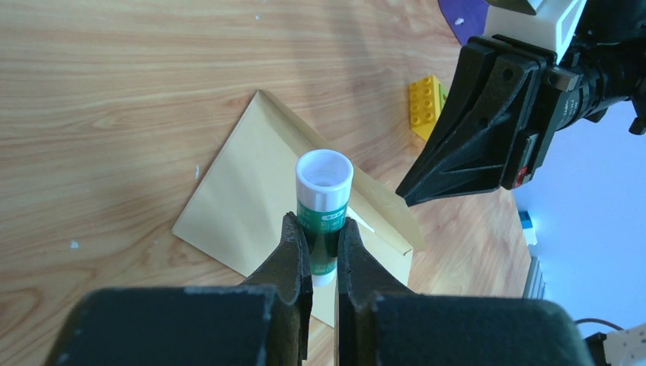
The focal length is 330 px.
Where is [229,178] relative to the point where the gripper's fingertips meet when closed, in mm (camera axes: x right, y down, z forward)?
(-57, -22, 45)

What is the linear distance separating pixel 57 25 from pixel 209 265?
0.13 metres

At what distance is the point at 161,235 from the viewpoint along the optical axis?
160mm

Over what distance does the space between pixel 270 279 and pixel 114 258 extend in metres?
0.10

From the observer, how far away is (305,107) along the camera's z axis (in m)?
0.26

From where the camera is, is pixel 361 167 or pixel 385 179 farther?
pixel 385 179

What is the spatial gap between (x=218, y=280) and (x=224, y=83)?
117mm

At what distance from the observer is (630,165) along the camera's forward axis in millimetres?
651

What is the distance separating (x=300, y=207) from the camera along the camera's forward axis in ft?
0.39

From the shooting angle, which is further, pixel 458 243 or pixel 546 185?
pixel 546 185

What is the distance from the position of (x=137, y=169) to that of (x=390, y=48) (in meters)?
0.32

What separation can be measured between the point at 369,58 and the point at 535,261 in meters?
0.70

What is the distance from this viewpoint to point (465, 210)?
0.48 metres

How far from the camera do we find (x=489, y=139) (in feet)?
0.77

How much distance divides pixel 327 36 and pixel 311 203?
231mm

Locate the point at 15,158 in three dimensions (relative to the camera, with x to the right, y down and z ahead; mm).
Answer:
(-120, -10, 125)

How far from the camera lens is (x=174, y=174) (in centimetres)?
17.0

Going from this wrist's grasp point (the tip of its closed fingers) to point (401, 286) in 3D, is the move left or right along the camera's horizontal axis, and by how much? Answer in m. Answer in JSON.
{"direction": "right", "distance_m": 0.019}

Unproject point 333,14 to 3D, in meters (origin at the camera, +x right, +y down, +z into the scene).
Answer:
(0.004, -0.161, 0.308)

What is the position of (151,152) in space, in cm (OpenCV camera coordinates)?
(-8.8, -1.7, 16.3)

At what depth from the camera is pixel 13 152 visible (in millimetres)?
125

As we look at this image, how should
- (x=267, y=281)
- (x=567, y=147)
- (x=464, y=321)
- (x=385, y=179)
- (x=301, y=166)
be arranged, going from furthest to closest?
(x=567, y=147)
(x=385, y=179)
(x=301, y=166)
(x=267, y=281)
(x=464, y=321)

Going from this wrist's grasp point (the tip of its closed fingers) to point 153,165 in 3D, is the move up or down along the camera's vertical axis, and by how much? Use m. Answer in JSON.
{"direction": "up", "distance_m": 0.027}

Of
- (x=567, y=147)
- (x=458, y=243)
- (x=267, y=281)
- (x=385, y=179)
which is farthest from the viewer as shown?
(x=567, y=147)

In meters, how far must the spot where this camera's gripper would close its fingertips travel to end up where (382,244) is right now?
0.17

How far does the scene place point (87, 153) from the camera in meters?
0.14
